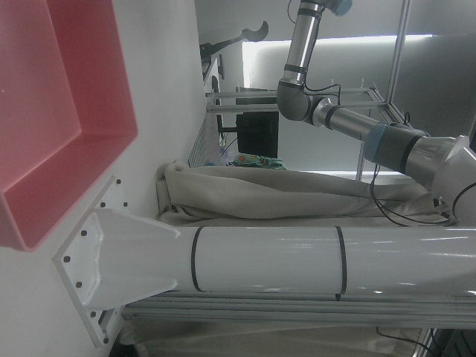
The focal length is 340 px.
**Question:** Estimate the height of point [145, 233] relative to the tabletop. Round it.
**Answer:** 4 inches

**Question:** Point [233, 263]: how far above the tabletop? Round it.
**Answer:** 10 inches

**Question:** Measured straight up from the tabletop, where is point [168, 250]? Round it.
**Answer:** 6 inches

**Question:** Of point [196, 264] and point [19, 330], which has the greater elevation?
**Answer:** point [196, 264]

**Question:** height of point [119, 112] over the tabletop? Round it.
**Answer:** 3 inches

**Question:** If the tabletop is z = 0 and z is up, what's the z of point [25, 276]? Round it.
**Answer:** 0 inches

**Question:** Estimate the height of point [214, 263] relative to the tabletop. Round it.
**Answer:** 9 inches

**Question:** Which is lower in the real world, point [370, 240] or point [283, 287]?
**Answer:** point [283, 287]

